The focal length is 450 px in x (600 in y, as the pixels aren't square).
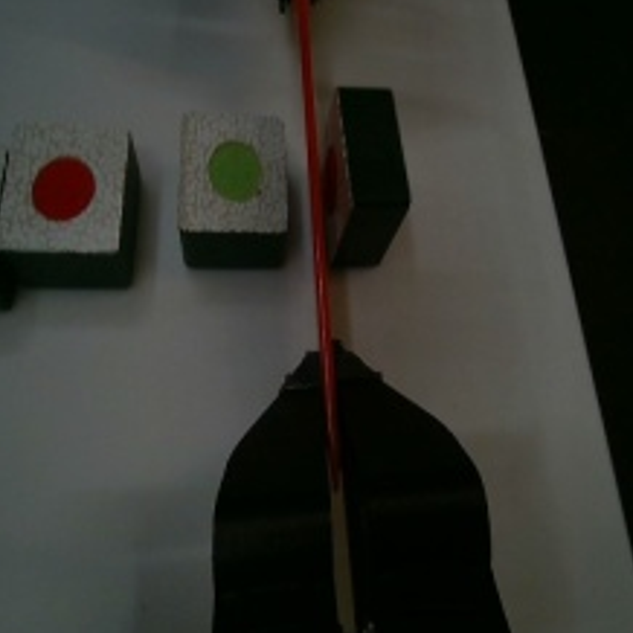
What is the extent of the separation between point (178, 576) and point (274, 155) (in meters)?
0.100

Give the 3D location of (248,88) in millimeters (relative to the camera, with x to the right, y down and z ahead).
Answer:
(-27, -67, 174)

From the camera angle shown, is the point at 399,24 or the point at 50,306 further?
the point at 399,24

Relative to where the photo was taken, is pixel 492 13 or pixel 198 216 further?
pixel 492 13

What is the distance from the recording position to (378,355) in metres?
0.156

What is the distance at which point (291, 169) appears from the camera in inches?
6.59

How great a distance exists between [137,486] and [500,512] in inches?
4.57

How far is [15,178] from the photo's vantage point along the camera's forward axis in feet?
0.432

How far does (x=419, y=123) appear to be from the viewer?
18.5 cm

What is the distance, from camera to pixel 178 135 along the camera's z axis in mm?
165

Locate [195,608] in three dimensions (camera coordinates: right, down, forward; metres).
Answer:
(-0.034, 0.062, 0.127)

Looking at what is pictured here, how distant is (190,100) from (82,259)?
0.216 feet

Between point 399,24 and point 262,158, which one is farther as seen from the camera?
point 399,24

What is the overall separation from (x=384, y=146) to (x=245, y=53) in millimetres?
78

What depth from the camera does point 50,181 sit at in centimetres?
13.3

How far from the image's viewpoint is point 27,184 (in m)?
0.132

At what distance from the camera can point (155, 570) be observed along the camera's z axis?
12.9cm

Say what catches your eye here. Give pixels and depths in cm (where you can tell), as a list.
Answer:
- dark end block [370, 164]: 13.2 cm
- white cutting board [117, 390]
